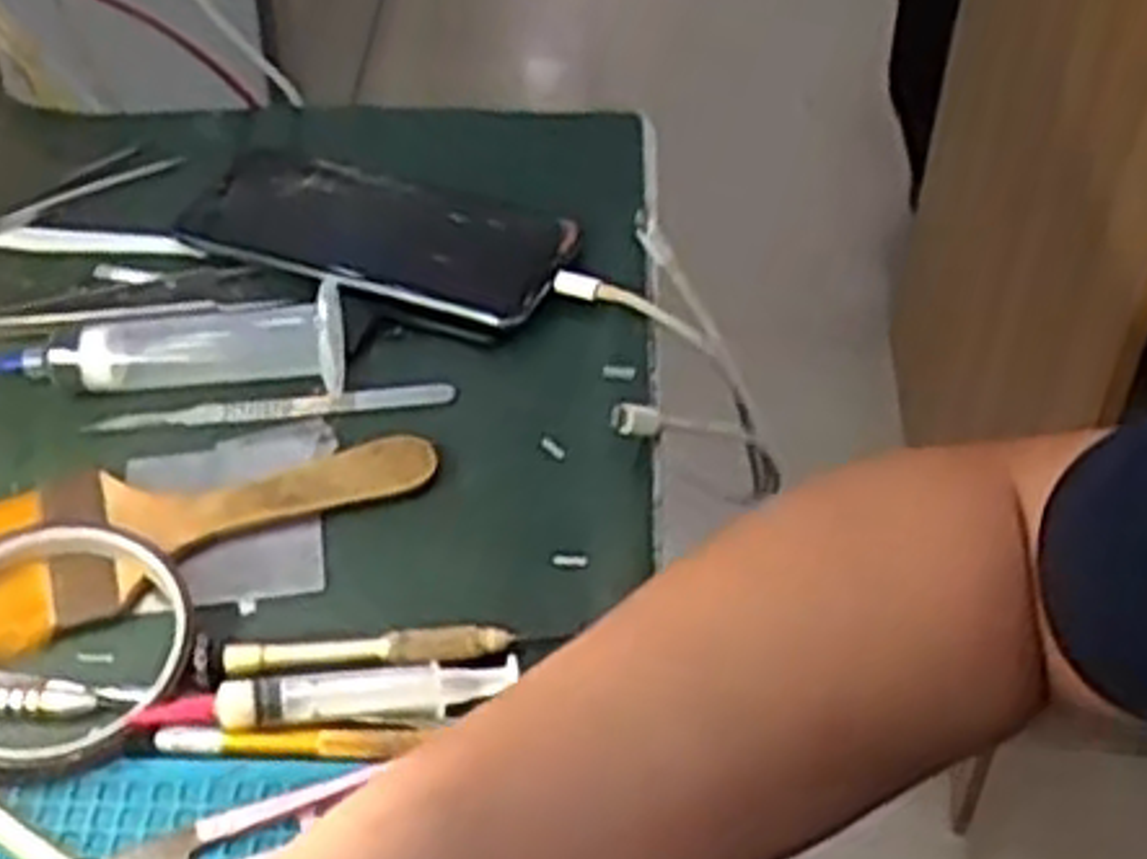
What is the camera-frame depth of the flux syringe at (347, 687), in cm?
43.7
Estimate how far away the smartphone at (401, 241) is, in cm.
59.1
